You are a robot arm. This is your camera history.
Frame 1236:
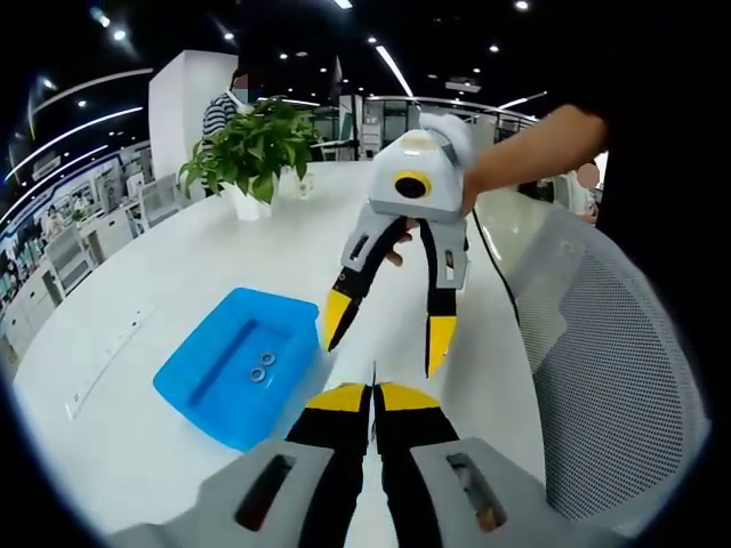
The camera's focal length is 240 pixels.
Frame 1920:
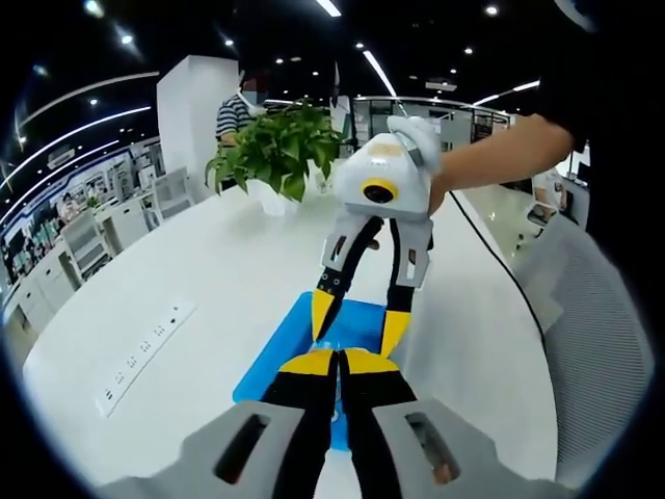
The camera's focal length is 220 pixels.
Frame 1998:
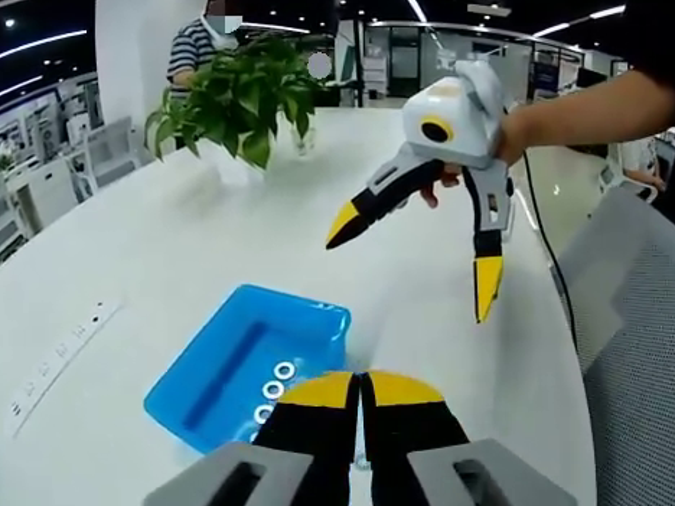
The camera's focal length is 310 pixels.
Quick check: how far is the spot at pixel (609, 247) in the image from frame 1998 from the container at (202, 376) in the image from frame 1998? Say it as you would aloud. Forty-eight centimetres
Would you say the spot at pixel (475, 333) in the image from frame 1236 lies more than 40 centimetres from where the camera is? No
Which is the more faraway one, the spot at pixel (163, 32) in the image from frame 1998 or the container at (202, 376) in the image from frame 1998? The spot at pixel (163, 32) in the image from frame 1998
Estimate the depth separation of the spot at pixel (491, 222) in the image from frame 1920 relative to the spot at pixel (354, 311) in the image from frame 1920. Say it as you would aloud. Two hundred eight centimetres
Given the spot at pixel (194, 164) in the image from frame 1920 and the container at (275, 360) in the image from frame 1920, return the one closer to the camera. The container at (275, 360) in the image from frame 1920
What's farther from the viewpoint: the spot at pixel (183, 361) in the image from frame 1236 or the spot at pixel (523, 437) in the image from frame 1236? The spot at pixel (183, 361) in the image from frame 1236
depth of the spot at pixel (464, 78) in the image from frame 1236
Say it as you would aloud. Three hundred sixty-five centimetres
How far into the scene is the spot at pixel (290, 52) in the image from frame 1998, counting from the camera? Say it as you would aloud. Fifty-four centimetres
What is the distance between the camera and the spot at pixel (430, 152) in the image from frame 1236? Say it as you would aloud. Fifteen centimetres
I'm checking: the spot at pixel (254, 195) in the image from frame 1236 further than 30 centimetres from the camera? Yes
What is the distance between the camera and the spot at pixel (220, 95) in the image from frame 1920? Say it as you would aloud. Two hundred thirty-two centimetres
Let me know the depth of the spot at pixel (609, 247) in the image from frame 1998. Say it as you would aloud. Twenty-seven centimetres
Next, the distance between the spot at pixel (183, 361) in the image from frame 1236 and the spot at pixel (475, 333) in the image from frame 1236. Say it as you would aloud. Thirty-four centimetres
